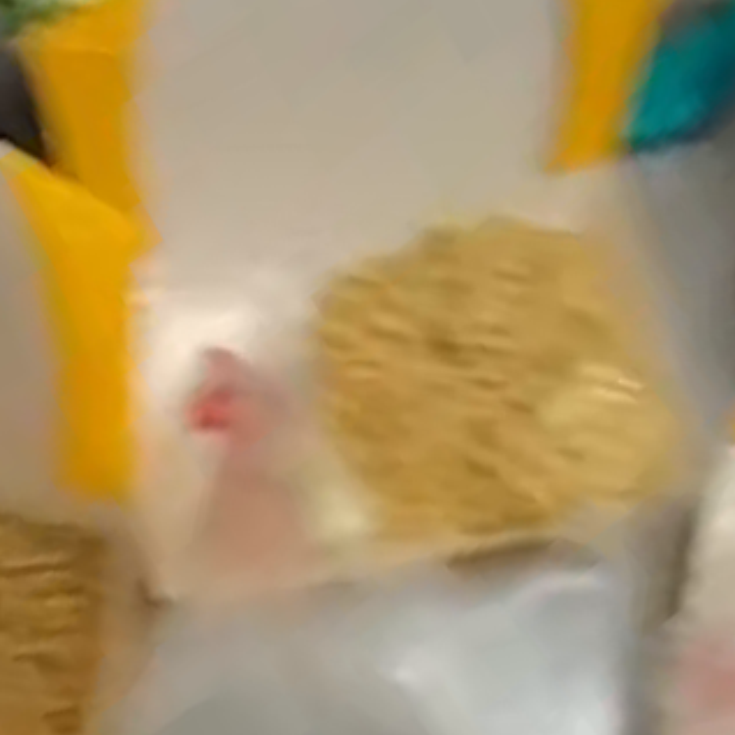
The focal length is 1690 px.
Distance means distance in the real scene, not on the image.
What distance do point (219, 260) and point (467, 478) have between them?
12.8cm

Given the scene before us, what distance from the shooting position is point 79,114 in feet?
1.756

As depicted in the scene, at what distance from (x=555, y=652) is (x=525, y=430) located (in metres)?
0.085

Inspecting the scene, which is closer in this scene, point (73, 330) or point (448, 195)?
point (73, 330)

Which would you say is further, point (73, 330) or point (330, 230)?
point (330, 230)

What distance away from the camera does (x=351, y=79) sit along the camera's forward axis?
0.638 metres

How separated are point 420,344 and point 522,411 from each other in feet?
0.152

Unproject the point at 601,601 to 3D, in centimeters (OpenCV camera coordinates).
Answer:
(8.9, 8.9, 64.5)

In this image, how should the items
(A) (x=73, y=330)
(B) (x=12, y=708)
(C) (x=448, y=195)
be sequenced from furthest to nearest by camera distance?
(C) (x=448, y=195)
(B) (x=12, y=708)
(A) (x=73, y=330)

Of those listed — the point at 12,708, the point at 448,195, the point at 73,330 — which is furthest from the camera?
the point at 448,195

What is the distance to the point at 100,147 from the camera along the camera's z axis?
54.7 cm

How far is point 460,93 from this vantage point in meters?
0.646

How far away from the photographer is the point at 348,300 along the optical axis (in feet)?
2.145

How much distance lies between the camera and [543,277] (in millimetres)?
659

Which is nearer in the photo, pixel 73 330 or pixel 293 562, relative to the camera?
pixel 73 330

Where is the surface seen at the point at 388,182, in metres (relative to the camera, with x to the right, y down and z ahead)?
(0.008, -0.072, 0.659)

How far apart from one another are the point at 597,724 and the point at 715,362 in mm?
147

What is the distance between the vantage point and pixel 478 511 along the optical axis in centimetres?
64.1

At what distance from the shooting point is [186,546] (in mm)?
600

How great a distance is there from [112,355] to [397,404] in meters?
0.140

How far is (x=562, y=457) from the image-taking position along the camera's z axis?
645 mm

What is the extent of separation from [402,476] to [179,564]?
98 millimetres

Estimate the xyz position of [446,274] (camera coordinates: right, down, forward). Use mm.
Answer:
(30, -36, 654)
